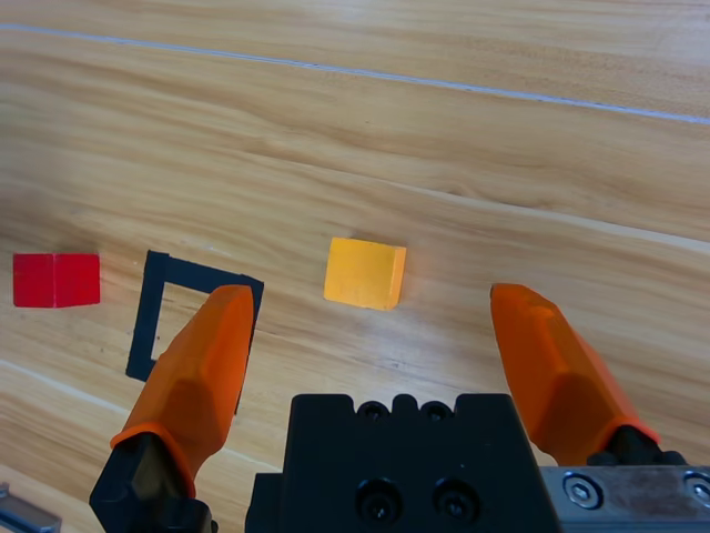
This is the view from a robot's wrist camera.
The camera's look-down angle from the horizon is 75°.
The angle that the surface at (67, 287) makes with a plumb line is 2°.
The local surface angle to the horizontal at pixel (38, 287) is 1°.
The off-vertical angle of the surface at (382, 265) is 89°.
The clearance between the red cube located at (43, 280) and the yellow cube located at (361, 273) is 20.4 cm.
